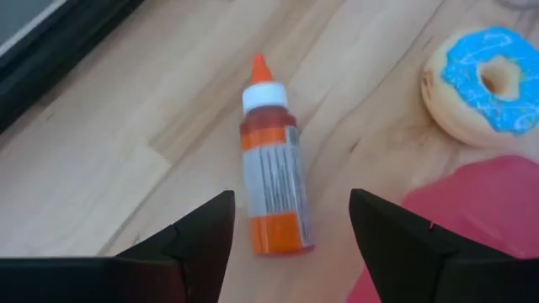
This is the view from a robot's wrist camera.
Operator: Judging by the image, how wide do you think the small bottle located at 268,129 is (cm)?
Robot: roughly 3.0 cm
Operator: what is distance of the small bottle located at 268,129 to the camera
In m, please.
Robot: 0.147 m or so.
